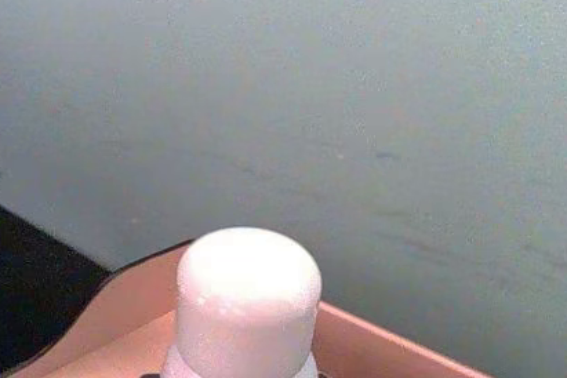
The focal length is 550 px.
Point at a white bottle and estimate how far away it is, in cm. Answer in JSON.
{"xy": [240, 374], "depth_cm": 12.0}
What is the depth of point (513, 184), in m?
0.34
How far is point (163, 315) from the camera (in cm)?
43.1
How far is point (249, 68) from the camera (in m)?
0.45
